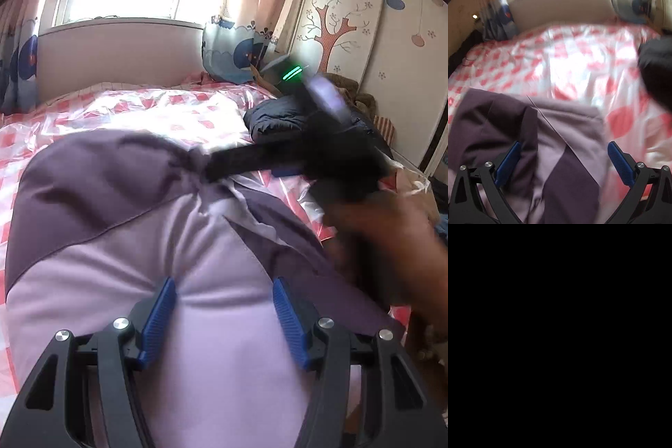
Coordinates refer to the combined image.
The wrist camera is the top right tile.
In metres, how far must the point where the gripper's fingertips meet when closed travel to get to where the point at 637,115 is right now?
0.163

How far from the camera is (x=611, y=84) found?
259mm

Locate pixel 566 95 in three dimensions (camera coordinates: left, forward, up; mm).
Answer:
(-17, 272, 43)

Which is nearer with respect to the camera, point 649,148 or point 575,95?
point 649,148

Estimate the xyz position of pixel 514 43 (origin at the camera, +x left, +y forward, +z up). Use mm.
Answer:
(368, 653, 540)

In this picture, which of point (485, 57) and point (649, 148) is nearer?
point (649, 148)

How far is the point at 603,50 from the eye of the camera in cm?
38.3

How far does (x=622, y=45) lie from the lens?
1.190ft

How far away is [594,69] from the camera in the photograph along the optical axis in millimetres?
319

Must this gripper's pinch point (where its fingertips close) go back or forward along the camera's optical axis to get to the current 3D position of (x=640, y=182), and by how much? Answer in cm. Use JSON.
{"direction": "back", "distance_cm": 8.7}

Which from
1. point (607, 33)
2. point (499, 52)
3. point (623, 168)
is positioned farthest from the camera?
point (499, 52)

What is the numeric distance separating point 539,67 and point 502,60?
1.159 feet

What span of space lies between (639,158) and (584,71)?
0.287 m

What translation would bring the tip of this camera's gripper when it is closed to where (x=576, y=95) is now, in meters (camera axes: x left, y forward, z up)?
(-0.035, 0.136, 0.078)

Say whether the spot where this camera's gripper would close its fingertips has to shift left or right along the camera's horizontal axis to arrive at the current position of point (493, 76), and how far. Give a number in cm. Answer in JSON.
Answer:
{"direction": "left", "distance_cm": 37.6}

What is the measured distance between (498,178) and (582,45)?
1.800ft

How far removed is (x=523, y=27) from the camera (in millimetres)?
667

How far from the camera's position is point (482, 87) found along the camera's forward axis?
457mm

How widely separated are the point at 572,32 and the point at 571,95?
493 mm

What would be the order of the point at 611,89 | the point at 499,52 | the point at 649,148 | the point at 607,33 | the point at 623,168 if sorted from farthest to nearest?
the point at 499,52 → the point at 607,33 → the point at 611,89 → the point at 649,148 → the point at 623,168

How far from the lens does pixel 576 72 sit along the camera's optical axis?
1.066ft

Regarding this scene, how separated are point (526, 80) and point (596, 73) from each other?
0.245 meters

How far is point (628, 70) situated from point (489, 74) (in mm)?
700

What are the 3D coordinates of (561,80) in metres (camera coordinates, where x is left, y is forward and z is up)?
(-0.005, 0.313, 0.094)

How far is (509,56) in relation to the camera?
1.776 feet

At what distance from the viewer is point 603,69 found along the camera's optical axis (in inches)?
12.23

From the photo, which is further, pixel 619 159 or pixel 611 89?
pixel 611 89
